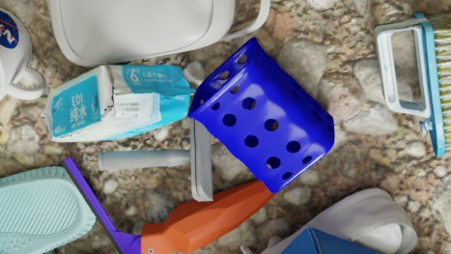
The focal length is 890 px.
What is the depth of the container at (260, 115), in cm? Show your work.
Edges: (215, 68), (311, 166)
Actual size ≈ 13.1 cm
Size in the image = √((311 - 215)² + (166 - 68)²) = 137 px
Depth = focal length · actual size / size in the image = 890 · 13.1 / 137 = 85.1 cm
